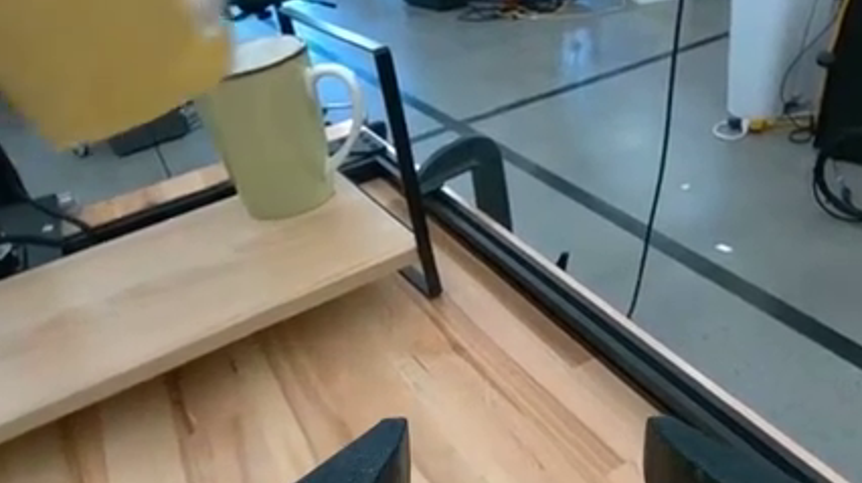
Question: Can you tell me how I should move the hand, sideways, vertically and forward or back, to get to the white handle @ (326, 69)? Use millimeters.
Answer: left 108 millimetres / up 64 millimetres / forward 371 millimetres

Question: Can you tell me how I should move the hand, sideways, vertically and forward or back, to get to the mug @ (260, 110)? Use millimeters.
Answer: left 162 millimetres / up 38 millimetres / forward 392 millimetres

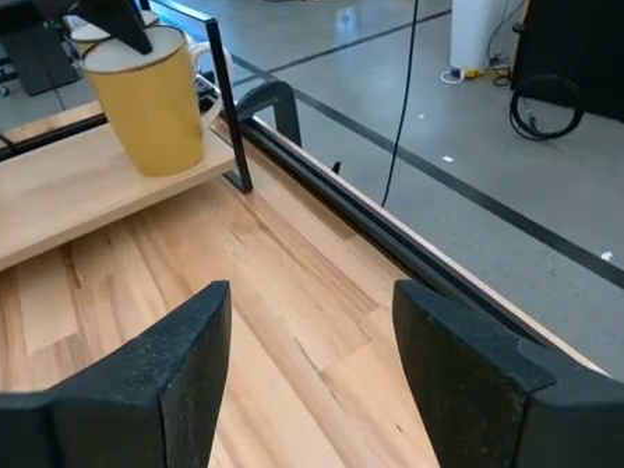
Question: Can you tell me how I should move the hand, sideways, vertically and forward or back, to get to the white handle @ (198, 49)? Use millimeters.
Answer: left 81 millimetres / up 55 millimetres / forward 352 millimetres

Question: Can you tell me how I should move the hand, sideways, vertically and forward or back, to get to the mug @ (143, 83)? Use millimeters.
Answer: left 123 millimetres / up 28 millimetres / forward 304 millimetres

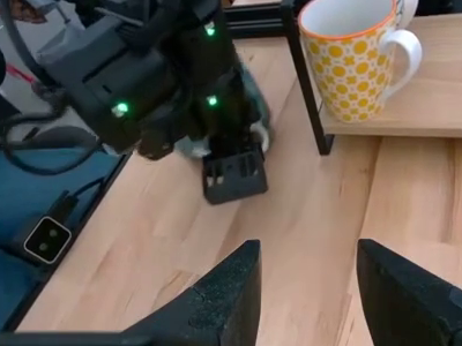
Question: Can you tell me how I should move the hand, sideways, vertically and forward or back, to get to the white handle @ (402, 37)? Use millimeters.
Answer: right 90 millimetres / up 64 millimetres / forward 232 millimetres

Question: Can you tell me how I should move the hand, sideways, vertically and forward or back, to get to the yellow-patterned mug @ (351, 36)? Use millimeters.
Answer: right 48 millimetres / up 64 millimetres / forward 228 millimetres

